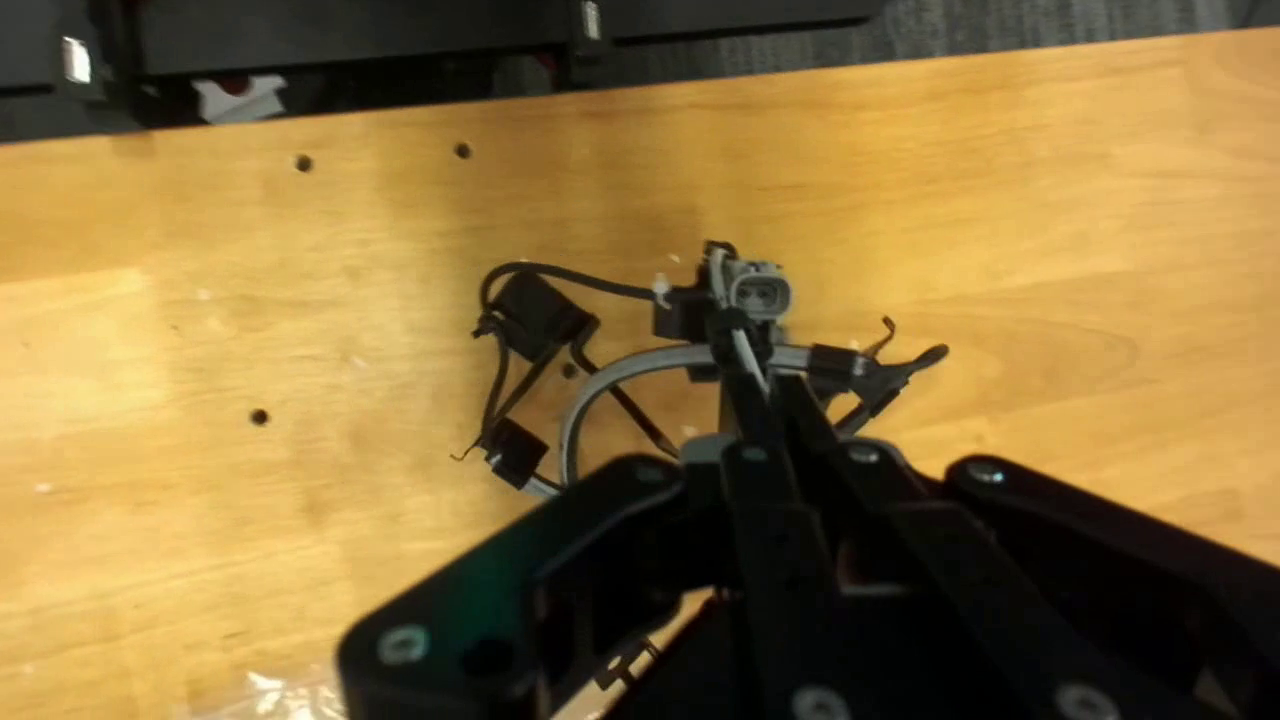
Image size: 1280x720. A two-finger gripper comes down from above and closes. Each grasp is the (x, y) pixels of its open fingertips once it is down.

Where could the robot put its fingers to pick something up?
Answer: [[477, 454], [579, 492]]

